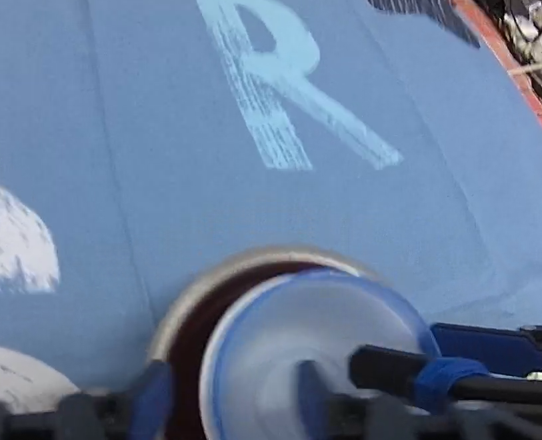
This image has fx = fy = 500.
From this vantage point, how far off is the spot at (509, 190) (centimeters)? 40.1
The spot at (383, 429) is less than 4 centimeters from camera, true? no
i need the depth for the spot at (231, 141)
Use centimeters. 31.4
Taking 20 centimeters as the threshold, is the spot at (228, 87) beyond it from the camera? yes
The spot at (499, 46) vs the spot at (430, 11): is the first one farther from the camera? yes
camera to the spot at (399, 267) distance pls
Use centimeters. 31.1
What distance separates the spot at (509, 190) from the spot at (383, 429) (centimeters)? 37.2
